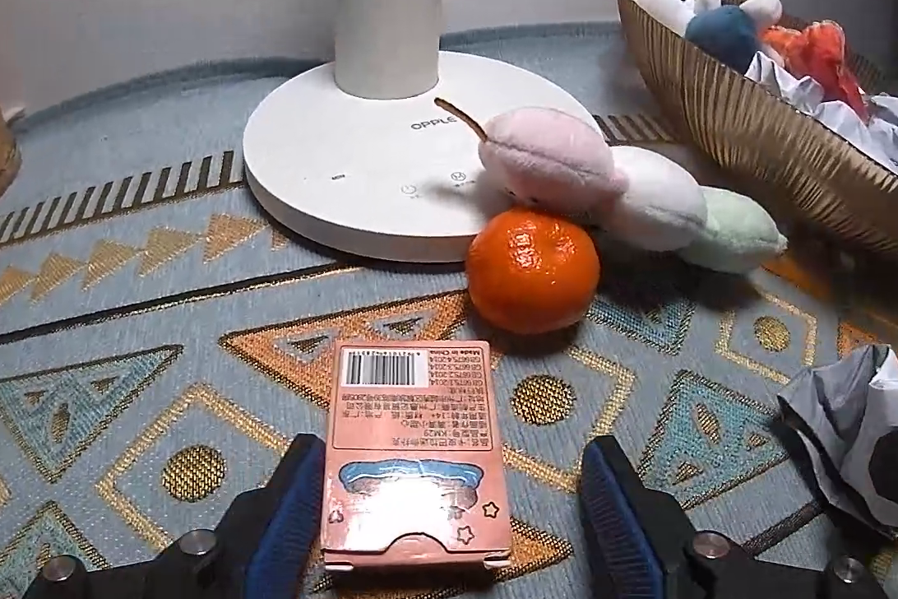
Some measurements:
To fit around the red packet, the fingers should spread 3.9 cm.
